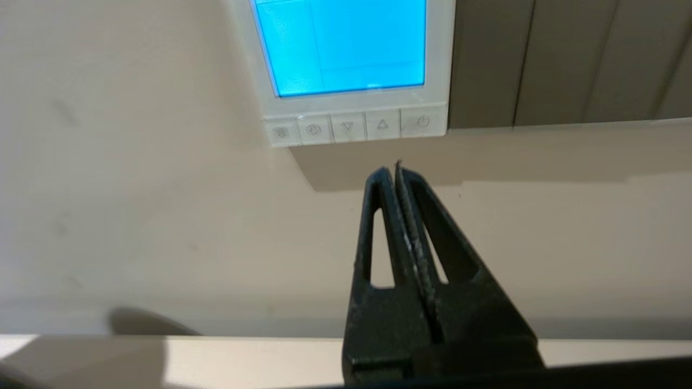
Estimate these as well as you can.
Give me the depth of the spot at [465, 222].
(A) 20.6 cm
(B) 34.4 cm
A

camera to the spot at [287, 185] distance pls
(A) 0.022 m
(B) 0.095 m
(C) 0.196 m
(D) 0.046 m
C

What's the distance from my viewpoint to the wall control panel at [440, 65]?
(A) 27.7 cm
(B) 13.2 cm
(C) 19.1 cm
B

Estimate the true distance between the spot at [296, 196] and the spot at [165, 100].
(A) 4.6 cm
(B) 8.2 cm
B

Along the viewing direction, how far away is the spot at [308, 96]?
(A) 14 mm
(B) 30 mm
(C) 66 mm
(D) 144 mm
D

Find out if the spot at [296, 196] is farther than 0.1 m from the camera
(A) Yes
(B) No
A

